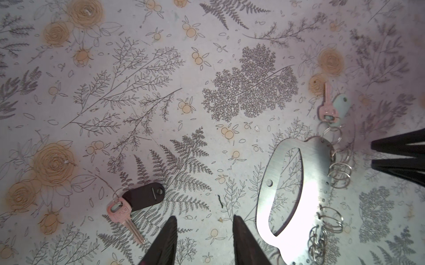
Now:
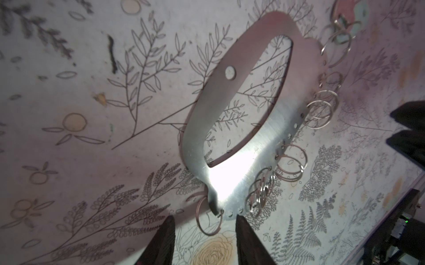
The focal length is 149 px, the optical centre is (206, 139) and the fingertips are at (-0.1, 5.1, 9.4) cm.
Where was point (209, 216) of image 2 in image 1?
out of view
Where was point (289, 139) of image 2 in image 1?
[324, 201]
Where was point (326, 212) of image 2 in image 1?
[405, 248]
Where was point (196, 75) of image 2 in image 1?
[253, 192]
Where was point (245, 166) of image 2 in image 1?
[298, 230]
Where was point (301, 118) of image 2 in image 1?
[327, 185]
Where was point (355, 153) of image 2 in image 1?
[408, 184]
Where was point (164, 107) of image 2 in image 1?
[244, 212]
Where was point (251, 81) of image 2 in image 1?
[282, 180]
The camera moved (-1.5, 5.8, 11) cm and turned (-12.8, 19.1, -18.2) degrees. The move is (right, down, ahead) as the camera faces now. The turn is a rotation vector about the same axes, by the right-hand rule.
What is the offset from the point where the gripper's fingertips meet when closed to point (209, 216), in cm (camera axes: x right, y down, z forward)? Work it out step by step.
In image 1: out of view, so can't triangulate
Estimated depth ≈ 11.0 cm
Right of the camera ≈ 0.2 cm
Down from the camera ≈ 5.3 cm
Offset = (right, down, depth) − fingertips = (0.2, 5.3, 11.0) − (-0.1, 5.1, 9.4) = (0.3, 0.2, 1.6) cm
Is that point where the fingertips would close? maybe
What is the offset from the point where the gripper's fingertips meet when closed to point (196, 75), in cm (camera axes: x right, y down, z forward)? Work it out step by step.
In image 1: (253, 192)
Lens distortion: small, but non-square pixels can throw off triangulation
Estimated depth ≈ 8.7 cm
Right of the camera ≈ -0.6 cm
Down from the camera ≈ -3.5 cm
Offset = (right, down, depth) − fingertips = (-0.6, -3.5, 8.7) − (-0.1, 5.1, 9.4) = (-0.5, -8.6, -0.7) cm
Is that point where the fingertips would close? no
